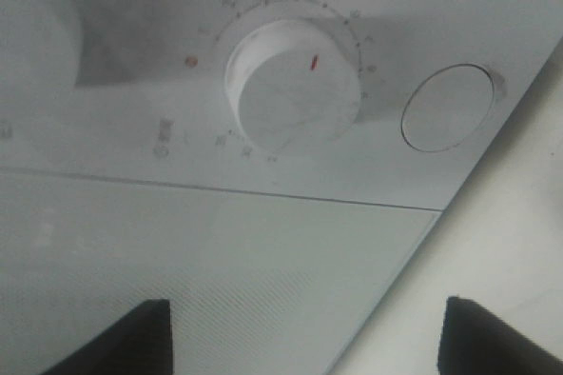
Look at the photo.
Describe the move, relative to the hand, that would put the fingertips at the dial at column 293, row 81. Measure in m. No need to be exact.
0.00 to the left, 0.06 up, 0.03 forward
